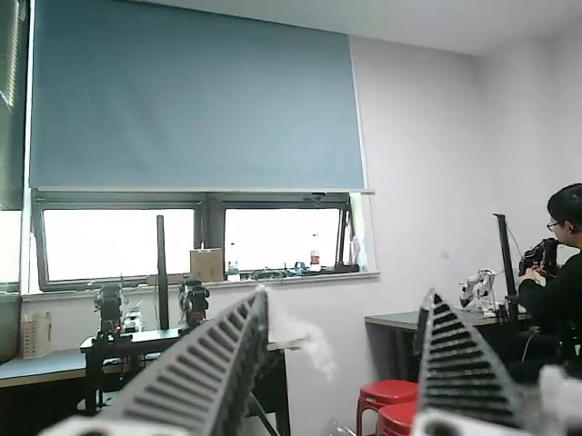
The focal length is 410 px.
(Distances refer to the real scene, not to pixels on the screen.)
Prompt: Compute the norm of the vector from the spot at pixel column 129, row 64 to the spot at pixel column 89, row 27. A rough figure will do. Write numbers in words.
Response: Twenty-one centimetres

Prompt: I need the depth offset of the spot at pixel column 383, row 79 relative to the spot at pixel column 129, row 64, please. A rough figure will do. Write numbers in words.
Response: Forty-two centimetres

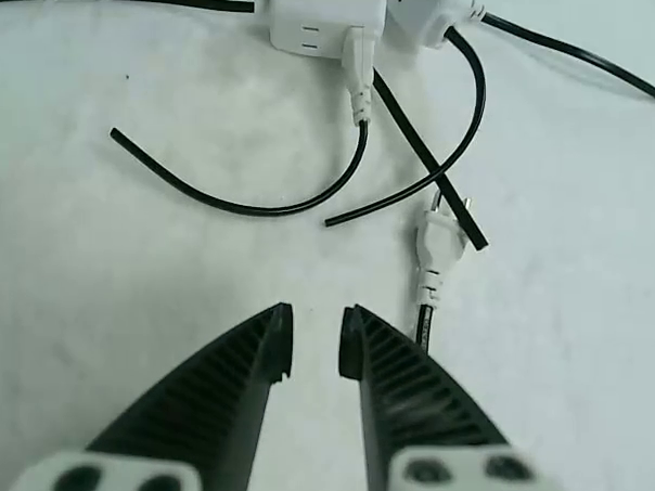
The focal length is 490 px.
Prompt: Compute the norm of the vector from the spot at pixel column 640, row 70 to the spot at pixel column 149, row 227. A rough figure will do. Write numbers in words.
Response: Thirty centimetres

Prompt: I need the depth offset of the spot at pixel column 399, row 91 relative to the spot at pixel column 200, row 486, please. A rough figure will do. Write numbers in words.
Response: Seventeen centimetres

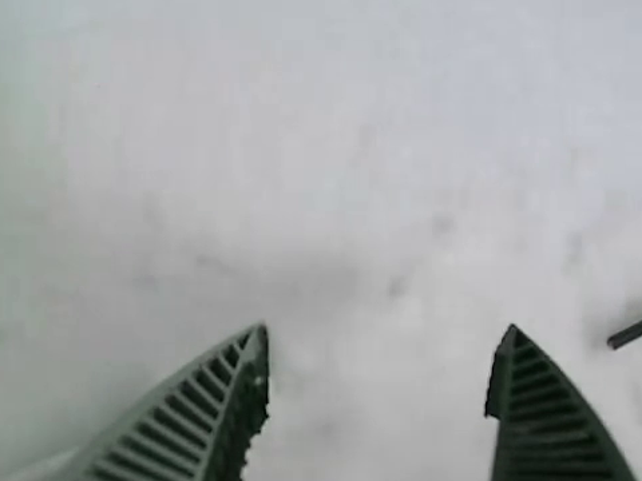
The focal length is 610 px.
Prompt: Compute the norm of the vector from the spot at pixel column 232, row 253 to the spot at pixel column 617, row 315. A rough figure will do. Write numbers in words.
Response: Ten centimetres

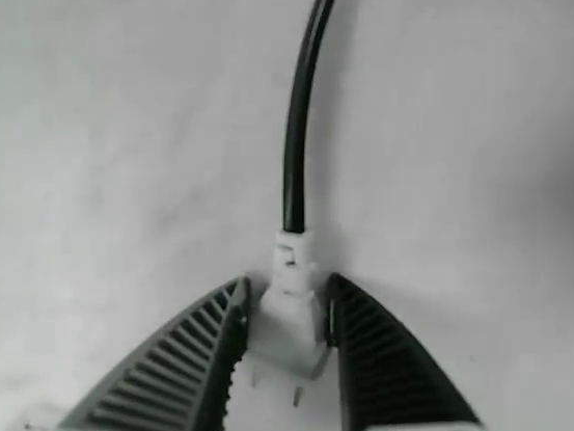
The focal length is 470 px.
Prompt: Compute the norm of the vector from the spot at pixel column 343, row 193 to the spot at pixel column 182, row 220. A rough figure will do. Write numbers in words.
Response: Four centimetres

